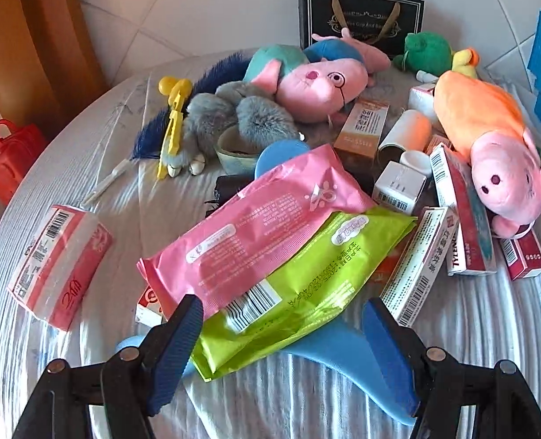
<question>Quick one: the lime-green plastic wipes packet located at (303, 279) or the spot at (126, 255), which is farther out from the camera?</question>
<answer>the spot at (126, 255)</answer>
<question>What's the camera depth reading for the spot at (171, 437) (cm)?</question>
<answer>13.4 centimeters</answer>
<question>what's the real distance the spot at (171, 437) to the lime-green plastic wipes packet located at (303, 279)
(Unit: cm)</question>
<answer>14.7 centimeters</answer>
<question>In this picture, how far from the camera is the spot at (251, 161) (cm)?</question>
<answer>24.0 centimeters</answer>
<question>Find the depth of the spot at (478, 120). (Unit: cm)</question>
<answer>18.9 centimeters</answer>
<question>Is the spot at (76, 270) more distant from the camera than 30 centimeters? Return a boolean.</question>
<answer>false</answer>
